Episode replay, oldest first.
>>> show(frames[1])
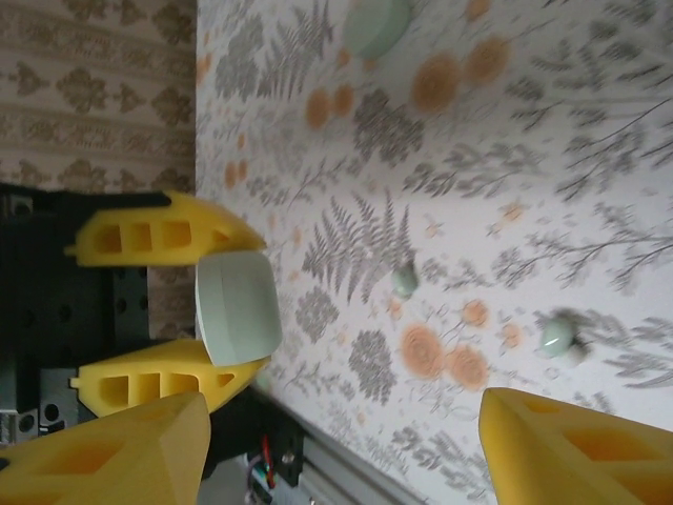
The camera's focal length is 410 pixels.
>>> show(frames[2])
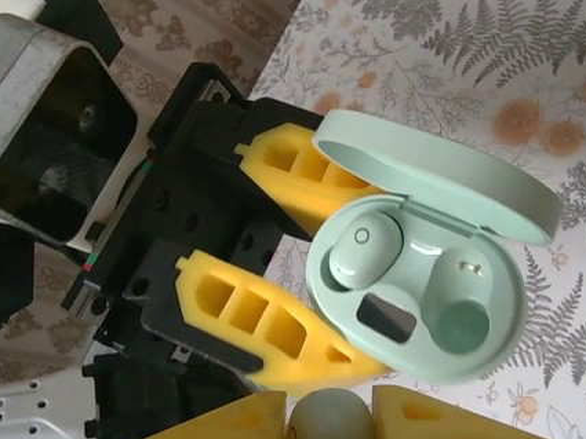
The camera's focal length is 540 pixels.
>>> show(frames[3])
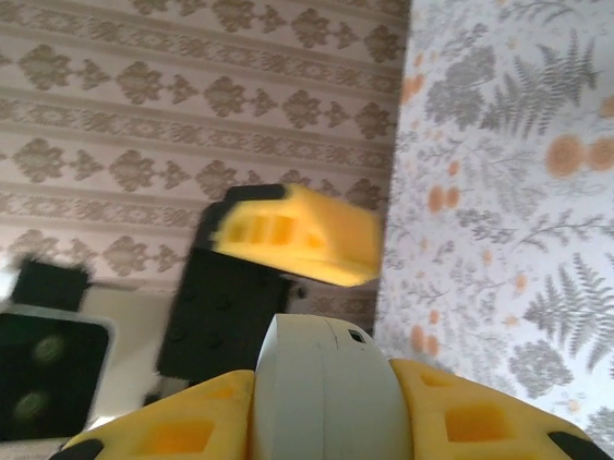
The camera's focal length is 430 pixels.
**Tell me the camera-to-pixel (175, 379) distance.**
17.5 centimeters or so.

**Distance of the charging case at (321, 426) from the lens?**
6.6 centimeters from the camera.

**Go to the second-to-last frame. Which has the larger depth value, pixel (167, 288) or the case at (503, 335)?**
Pixel (167, 288) is the farther one.

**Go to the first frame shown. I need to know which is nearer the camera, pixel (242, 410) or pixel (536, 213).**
Pixel (536, 213) is nearer the lens.

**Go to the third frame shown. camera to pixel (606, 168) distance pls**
About 34.8 centimeters from the camera.

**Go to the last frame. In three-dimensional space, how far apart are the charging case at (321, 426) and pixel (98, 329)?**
Close to 11.6 centimeters.

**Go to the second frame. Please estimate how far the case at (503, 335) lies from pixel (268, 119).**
Looks like 9.2 centimeters.

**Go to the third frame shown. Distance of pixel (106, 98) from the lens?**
Close to 67.9 centimeters.

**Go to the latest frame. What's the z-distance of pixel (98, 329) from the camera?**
Maybe 15.3 centimeters.

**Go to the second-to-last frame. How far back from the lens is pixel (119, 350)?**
It's 18.1 centimeters away.

